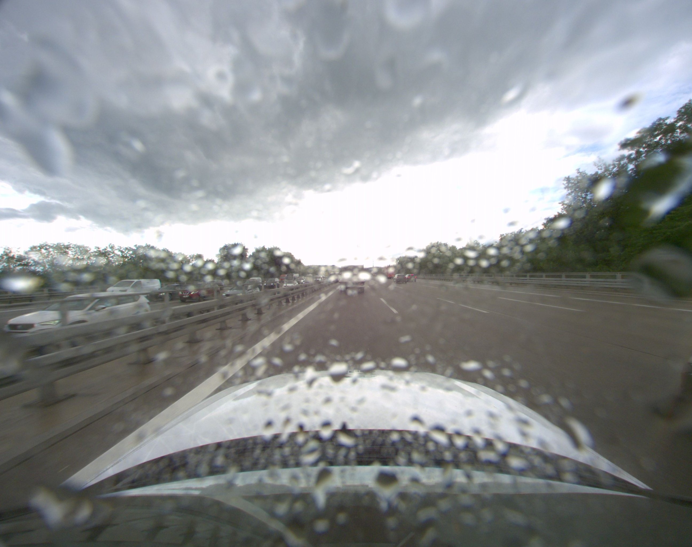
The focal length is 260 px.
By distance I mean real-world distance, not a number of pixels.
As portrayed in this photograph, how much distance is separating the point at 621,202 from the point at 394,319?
2936 centimetres

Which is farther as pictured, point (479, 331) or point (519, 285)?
point (519, 285)

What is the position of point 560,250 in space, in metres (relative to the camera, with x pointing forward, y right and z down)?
(28.91, 23.39, -2.39)

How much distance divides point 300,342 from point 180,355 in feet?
7.49

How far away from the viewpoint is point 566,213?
3100cm

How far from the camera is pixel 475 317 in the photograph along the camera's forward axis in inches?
353

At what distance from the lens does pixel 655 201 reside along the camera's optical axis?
19624 mm

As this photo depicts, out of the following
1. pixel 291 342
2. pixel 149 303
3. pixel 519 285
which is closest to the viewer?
pixel 291 342

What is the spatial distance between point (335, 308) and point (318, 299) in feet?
15.6

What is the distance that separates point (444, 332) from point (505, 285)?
2782 centimetres

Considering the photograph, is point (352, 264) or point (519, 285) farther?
point (519, 285)

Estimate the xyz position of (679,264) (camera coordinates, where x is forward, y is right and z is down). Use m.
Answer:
(18.01, 22.84, -0.55)

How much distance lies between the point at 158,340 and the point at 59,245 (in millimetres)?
103151

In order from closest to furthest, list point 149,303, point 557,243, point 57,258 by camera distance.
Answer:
point 149,303, point 557,243, point 57,258

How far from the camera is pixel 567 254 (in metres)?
26.4

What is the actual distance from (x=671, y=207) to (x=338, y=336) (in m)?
27.8

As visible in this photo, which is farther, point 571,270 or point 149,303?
point 571,270

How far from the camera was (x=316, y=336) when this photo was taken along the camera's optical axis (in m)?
6.43

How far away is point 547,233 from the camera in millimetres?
32985

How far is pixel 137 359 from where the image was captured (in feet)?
14.2

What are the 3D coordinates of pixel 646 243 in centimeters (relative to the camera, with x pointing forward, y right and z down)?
(1918, 2189, -210)

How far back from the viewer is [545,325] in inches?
295

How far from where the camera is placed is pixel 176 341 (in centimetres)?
559
